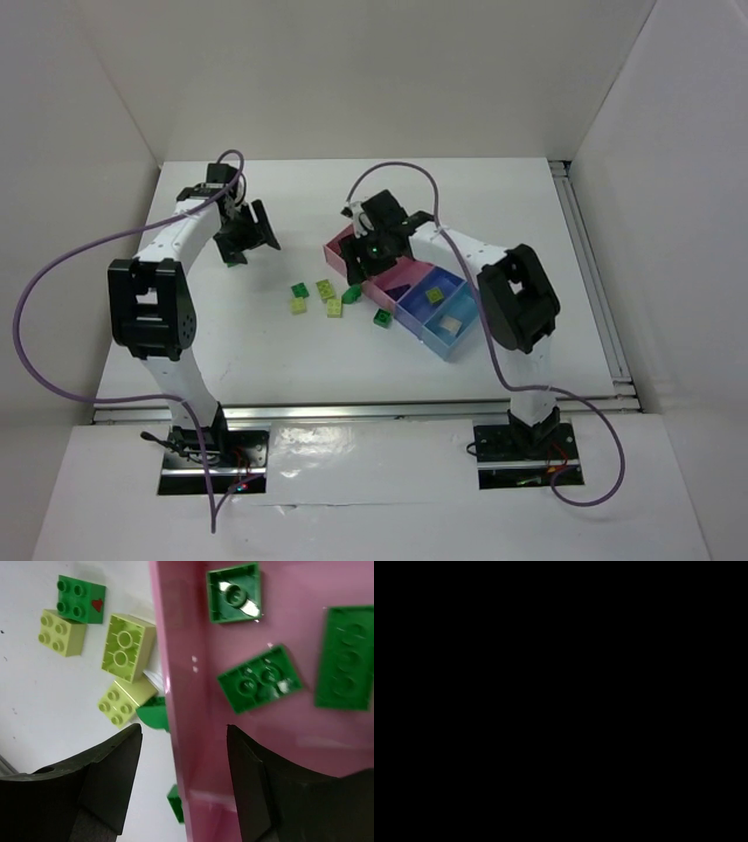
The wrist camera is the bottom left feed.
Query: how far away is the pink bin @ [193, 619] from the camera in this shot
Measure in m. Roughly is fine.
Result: 0.14
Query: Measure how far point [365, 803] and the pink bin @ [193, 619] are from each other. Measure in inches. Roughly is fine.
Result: 5
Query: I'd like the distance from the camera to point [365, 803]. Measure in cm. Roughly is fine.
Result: 3
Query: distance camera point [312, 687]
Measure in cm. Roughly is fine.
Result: 16
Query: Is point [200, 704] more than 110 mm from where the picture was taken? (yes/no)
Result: Yes.
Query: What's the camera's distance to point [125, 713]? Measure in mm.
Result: 198
